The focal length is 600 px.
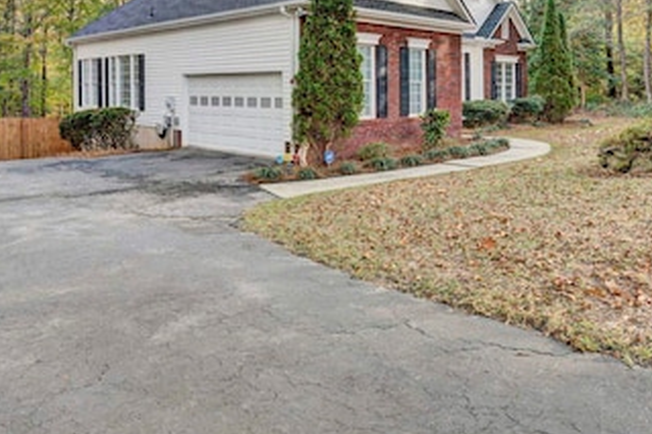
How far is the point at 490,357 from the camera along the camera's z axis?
134 inches

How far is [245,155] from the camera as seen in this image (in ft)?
45.8

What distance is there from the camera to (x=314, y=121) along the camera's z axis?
1114cm

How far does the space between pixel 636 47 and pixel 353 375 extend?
31360 mm

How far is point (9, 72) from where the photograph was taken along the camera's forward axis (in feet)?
82.5

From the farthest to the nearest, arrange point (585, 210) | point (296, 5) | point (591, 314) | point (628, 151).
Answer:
point (296, 5)
point (628, 151)
point (585, 210)
point (591, 314)

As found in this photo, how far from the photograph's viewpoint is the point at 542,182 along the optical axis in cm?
838

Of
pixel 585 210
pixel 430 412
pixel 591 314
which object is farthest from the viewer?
pixel 585 210

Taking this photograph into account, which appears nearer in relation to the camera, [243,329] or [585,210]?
[243,329]

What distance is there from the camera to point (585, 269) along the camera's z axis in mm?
4671

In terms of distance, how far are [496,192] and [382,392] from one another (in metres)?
5.40

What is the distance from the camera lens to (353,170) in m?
11.4

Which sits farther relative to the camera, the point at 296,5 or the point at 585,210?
the point at 296,5

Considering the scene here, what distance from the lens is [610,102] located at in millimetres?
26415

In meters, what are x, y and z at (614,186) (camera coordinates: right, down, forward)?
(3.66, -0.40, 7.41)

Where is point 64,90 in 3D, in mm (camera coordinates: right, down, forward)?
(-12106, -5973, 27907)

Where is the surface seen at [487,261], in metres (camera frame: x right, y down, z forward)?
(1.39, 0.36, 5.11)

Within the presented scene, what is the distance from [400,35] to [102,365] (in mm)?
11514

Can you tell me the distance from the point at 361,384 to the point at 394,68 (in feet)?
36.6

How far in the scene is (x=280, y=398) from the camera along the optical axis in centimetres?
301

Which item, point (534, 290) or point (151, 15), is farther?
point (151, 15)

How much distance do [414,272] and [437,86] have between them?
34.2ft

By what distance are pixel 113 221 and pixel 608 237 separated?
18.2 ft
